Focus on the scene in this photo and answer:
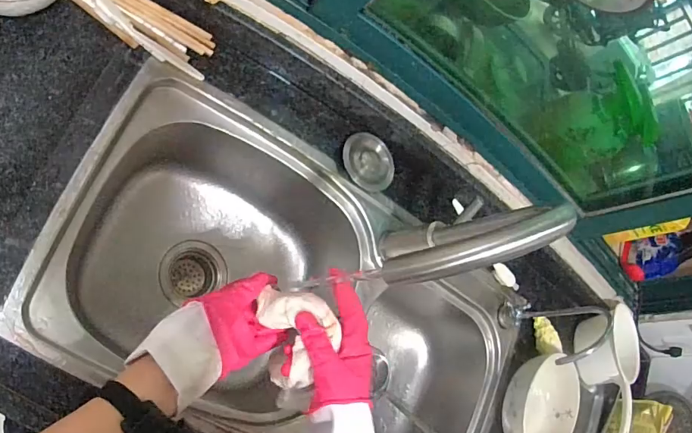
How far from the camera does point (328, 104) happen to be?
0.630 metres

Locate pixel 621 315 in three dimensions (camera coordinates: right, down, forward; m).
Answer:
(0.547, 0.171, 0.776)

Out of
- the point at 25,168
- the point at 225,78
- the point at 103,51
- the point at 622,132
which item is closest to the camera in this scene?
the point at 25,168

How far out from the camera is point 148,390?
0.333 metres

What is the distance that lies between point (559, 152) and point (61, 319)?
79.7 centimetres

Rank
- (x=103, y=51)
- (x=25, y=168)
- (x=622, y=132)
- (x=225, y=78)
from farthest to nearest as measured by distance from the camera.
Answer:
(x=622, y=132) > (x=225, y=78) > (x=103, y=51) > (x=25, y=168)

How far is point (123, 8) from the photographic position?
19.66 inches

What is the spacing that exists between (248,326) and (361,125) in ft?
1.067

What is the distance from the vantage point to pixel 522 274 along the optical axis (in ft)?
2.654

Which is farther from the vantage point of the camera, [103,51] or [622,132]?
[622,132]

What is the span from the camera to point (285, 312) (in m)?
0.458

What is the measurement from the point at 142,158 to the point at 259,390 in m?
0.377

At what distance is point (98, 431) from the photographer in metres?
0.295

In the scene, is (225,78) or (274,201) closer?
(225,78)

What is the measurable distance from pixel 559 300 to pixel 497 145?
15.12 inches

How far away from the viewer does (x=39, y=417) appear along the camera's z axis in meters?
0.369

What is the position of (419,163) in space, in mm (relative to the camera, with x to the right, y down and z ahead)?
(109, -79, 682)

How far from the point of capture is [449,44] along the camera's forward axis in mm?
593

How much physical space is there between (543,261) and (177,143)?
0.655 m

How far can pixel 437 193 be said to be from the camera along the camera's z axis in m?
0.714

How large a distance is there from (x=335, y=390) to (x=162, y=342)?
0.166 m

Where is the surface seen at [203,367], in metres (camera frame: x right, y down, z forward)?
(-0.120, 0.130, 0.374)
